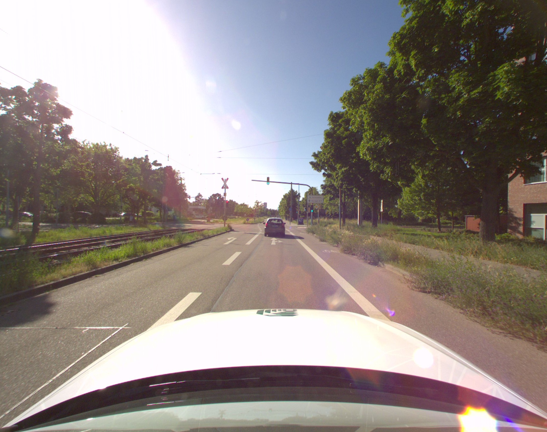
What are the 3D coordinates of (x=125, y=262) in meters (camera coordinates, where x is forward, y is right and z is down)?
(7.85, -4.67, 1.47)

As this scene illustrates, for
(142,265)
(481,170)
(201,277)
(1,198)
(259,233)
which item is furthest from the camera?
(1,198)

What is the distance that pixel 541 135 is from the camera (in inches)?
385

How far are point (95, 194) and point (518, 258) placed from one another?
61.5 metres

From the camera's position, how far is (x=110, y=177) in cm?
4286

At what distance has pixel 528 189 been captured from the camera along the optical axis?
21051mm

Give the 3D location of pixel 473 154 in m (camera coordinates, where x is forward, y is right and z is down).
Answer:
(7.59, 6.14, -1.85)

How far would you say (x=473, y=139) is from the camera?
7.66 metres

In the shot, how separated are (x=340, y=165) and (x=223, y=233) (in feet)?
40.9

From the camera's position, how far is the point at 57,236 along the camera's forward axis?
49.3 ft

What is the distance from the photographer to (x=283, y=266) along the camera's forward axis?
7.81 m

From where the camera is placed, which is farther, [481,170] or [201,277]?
[481,170]

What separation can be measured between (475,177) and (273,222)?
12322 mm

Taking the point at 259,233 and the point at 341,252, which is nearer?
the point at 341,252

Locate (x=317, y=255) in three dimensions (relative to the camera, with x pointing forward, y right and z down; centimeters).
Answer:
(1008, 178, 157)

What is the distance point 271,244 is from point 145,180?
62.8ft

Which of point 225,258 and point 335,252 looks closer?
point 225,258

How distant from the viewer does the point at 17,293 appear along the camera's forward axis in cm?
464

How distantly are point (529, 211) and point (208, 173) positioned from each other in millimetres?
29029

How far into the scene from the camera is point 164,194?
6321 centimetres

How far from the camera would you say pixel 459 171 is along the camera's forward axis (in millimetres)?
10569

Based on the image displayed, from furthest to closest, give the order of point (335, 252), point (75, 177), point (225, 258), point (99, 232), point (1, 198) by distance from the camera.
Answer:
point (1, 198), point (99, 232), point (75, 177), point (335, 252), point (225, 258)

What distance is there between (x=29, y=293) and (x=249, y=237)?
13898 mm
